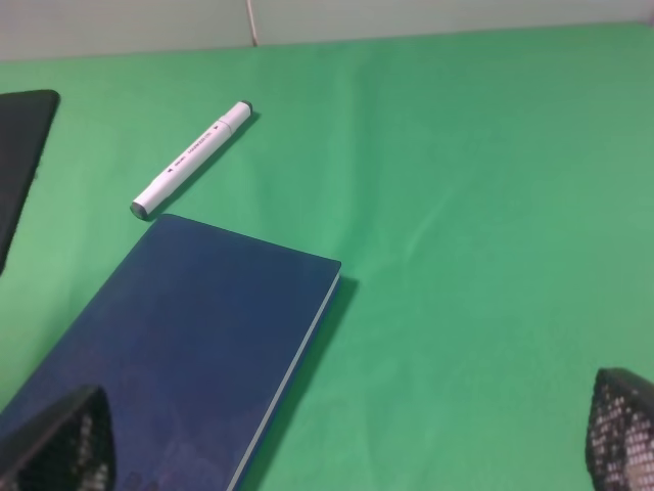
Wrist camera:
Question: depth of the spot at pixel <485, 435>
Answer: 377 mm

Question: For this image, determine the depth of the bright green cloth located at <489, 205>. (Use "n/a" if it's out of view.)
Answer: 498 mm

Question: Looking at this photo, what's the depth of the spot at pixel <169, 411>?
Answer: 379 mm

